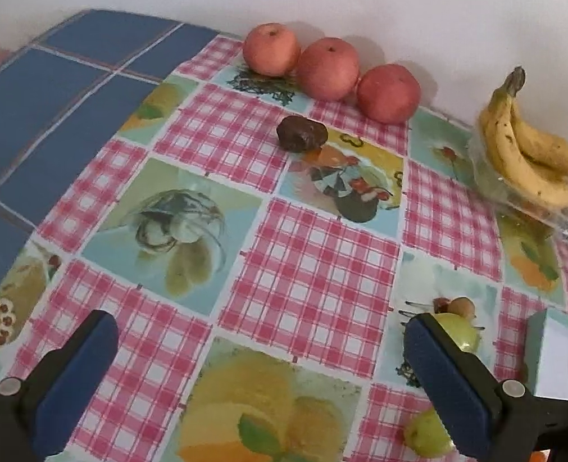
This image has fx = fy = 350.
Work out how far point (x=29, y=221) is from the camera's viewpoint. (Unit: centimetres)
roughly 23.7 centimetres
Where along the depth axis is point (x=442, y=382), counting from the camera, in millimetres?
roughly 83 millimetres
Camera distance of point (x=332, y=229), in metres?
roughly 0.297 metres
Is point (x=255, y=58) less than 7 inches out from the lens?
no
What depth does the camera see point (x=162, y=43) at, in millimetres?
roughly 409 millimetres
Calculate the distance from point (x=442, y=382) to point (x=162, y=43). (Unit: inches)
roughly 19.4 inches
